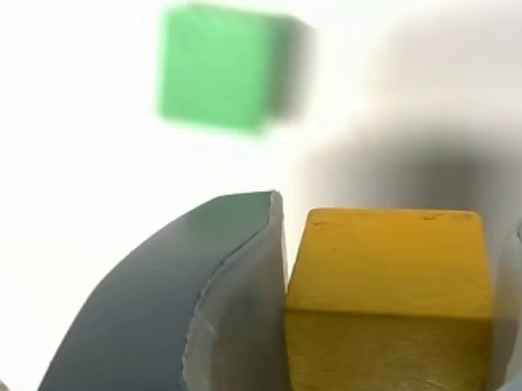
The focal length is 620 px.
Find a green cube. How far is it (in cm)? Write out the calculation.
Location: (222, 54)
Edges: (163, 58), (281, 77)
Size in the image = sqrt((281 - 163)^2 + (77 - 58)^2) = 120 px
Real size ≈ 4.2 cm
Distance from the camera = focal length * real size / size in the image = 620 * 4.2 / 120 = 21.7 cm
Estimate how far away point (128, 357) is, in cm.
8.0
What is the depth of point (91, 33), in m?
0.25
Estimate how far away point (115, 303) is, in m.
0.09
